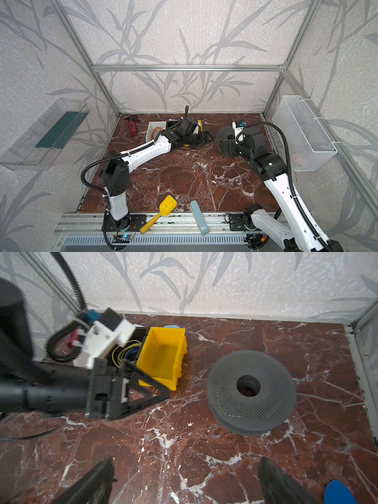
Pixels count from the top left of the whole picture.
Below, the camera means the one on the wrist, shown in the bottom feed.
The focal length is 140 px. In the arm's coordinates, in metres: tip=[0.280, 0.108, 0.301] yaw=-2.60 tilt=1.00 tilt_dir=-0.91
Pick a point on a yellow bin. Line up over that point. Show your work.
Yellow bin: at (162, 358)
Spot straight below the gripper: (204, 466)
Offset right in the image ~ -0.126 m
Offset up in the image ~ 0.318 m
Image right, in the arm's axes = (cos(yaw), sin(yaw)) = (cos(-2.60), sin(-2.60)) = (-0.857, -0.516)
Image up, in the arm's axes = (-sin(yaw), cos(yaw)) = (0.516, -0.857)
Move = offset right * image right + offset up * image up = -0.126 * (-0.857, -0.516) + 0.318 * (0.516, -0.857) = (0.272, -0.208) m
New position = tip + move = (0.280, 0.108) + (0.272, -0.208) = (0.552, -0.100) m
Length of the move = sqrt(0.272**2 + (-0.208)**2) = 0.342 m
Lined up already (within 0.02 m)? 0.342 >= 0.02, so no
